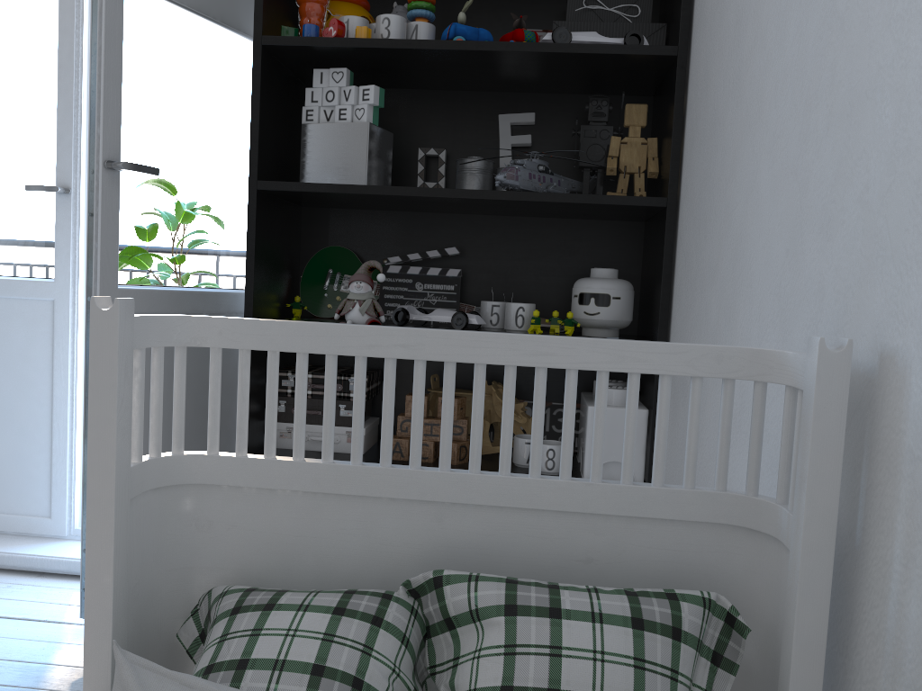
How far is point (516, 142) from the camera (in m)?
1.940
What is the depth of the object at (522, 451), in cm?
182.7
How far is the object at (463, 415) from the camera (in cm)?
194.8
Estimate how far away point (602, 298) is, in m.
1.759
